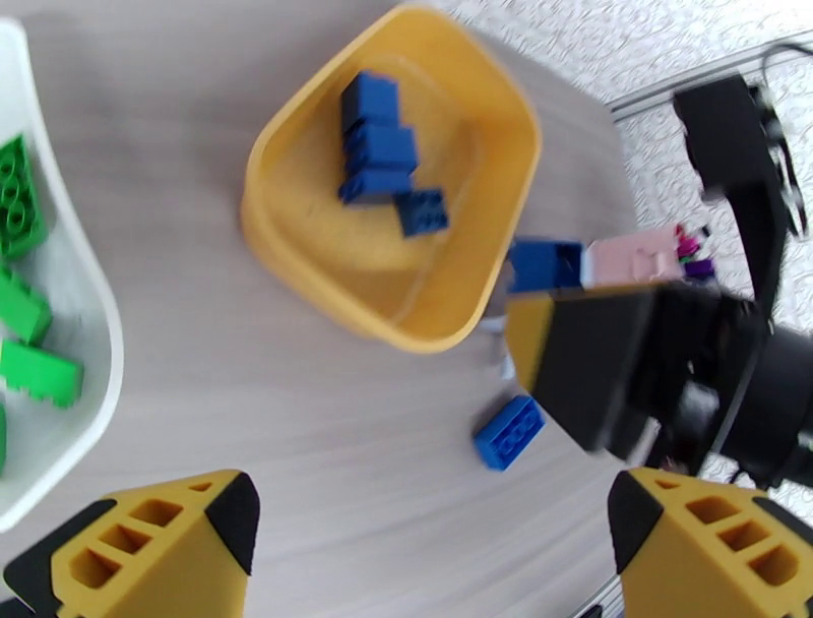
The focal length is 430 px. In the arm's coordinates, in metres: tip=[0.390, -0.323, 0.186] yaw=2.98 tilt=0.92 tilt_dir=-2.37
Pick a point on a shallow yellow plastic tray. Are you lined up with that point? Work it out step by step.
Shallow yellow plastic tray: pixel (411, 293)
Spot straight below the gripper: (235, 433)
Error right in the image: about 0.122 m
Error up in the image: about 0.100 m
Image right, in the arm's axes = (cos(yaw), sin(yaw)) = (cos(2.98), sin(2.98)) = (-0.987, 0.161)
Image up, in the arm's axes = (-sin(yaw), cos(yaw)) = (-0.161, -0.987)
Move = error right * image right + error up * image up = 0.122 * (-0.987, 0.161) + 0.100 * (-0.161, -0.987) = (-0.137, -0.079) m
Goal = tip + move = (0.390, -0.323) + (-0.137, -0.079) = (0.253, -0.402) m
Distance to move = sqrt((-0.137)^2 + (-0.079)^2) = 0.158 m
Lined up (within 0.02 m)? 0.158 >= 0.02, so no
